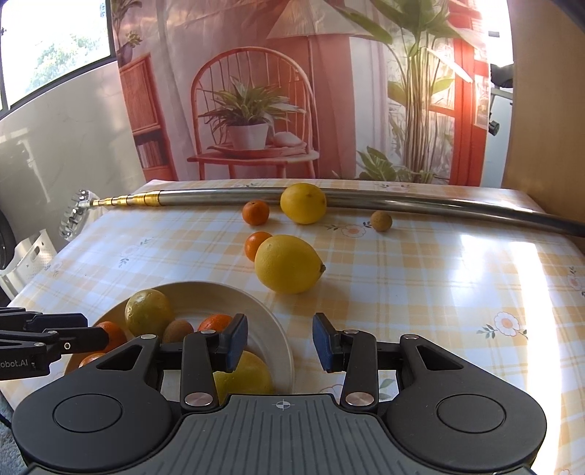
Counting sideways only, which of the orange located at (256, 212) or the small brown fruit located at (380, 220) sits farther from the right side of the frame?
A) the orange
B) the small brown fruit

A) the orange

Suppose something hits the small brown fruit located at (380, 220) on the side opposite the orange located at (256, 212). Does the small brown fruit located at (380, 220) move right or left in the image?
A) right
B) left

B) left

